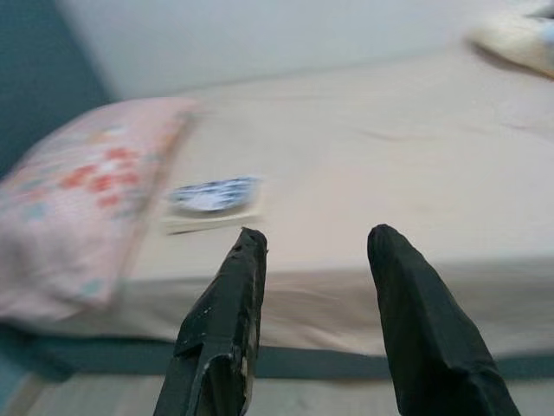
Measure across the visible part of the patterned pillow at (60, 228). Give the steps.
True size ≈ 55.3 cm
Endpoints: (22, 318), (115, 104)
Apparent size = √((115 - 22)² + (318 - 104)²) = 233 px
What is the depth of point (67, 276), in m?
0.63
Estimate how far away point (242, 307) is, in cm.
7.0
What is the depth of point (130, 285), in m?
0.66
